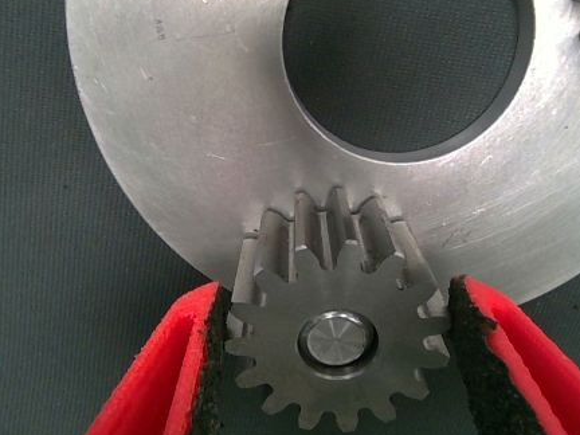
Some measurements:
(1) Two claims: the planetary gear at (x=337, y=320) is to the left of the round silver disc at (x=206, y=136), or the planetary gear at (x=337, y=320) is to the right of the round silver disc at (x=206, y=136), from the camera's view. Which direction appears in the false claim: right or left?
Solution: left
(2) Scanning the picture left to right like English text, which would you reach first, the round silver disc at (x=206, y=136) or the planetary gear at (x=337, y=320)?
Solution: the round silver disc
